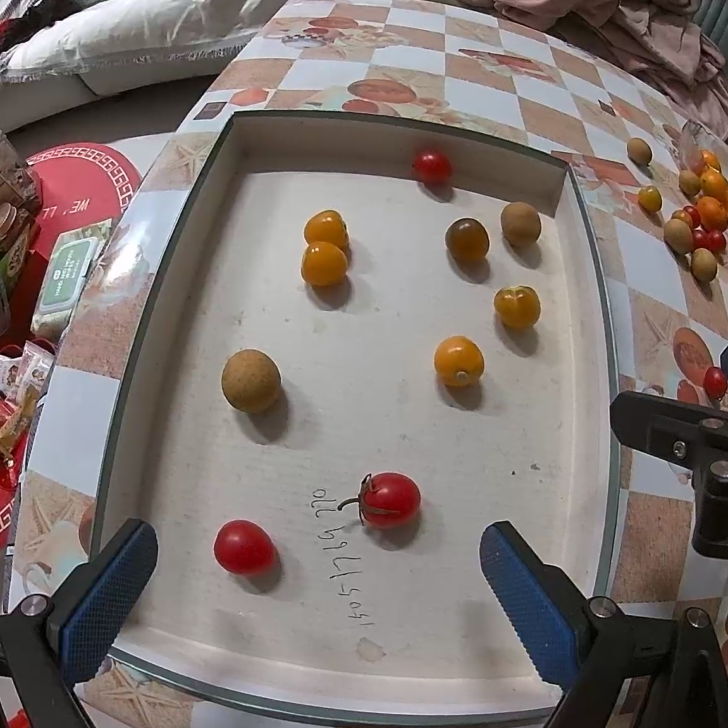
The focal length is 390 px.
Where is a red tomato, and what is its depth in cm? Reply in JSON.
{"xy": [244, 551], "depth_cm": 14.0}
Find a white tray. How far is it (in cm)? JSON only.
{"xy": [522, 448], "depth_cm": 16.2}
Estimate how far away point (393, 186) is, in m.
0.199
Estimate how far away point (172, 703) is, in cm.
14.3
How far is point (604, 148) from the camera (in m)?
0.209
